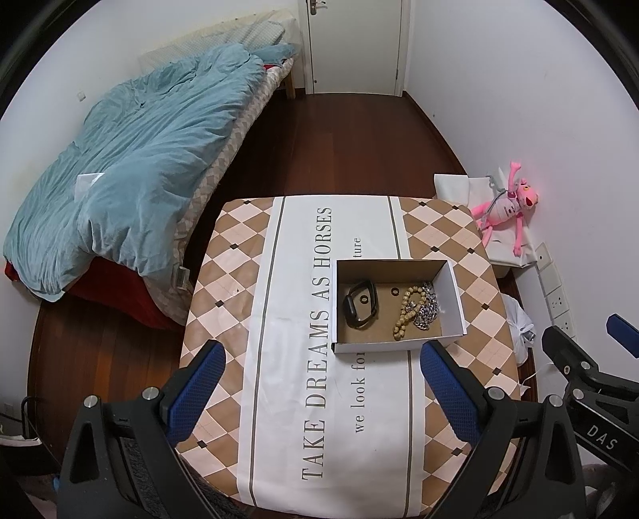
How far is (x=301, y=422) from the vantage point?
29.4cm

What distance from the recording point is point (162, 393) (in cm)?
6.6

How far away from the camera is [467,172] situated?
1084 mm

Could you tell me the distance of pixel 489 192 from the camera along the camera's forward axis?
0.81 metres

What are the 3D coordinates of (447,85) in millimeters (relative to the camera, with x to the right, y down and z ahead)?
(784, -1152, 1042)

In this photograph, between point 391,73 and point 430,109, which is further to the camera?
point 391,73

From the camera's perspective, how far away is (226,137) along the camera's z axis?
65.0cm

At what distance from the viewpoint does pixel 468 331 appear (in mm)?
345

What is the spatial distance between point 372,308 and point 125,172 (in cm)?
55.8

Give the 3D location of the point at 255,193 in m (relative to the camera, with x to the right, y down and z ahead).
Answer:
(-0.334, -0.395, 1.172)

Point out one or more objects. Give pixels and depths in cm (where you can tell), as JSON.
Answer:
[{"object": "black watch band", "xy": [359, 306]}, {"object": "wooden bead bracelet", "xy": [407, 313]}, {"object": "table", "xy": [299, 399], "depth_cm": 31.1}, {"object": "silver chain", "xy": [427, 310]}, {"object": "teal duvet", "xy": [131, 168], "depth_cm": 37.3}, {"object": "open white cardboard box", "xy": [453, 298], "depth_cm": 31.4}]

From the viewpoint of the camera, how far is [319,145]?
1.37 meters

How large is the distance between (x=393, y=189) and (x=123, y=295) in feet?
3.98

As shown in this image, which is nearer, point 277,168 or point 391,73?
point 277,168

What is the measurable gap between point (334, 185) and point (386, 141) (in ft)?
1.94

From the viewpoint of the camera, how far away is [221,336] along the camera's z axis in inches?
14.22

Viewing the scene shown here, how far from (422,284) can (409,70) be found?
2264mm

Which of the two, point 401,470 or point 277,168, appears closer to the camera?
point 401,470
